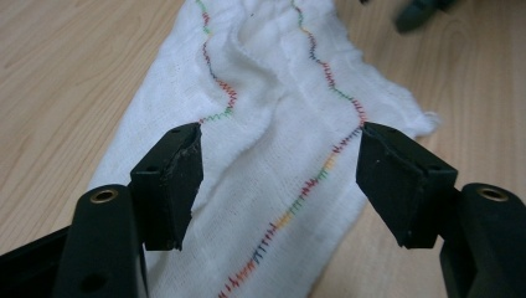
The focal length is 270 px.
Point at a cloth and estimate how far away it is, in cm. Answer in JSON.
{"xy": [258, 72], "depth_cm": 16.7}
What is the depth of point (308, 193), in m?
0.143
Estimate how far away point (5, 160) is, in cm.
15.9
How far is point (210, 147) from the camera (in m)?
0.149
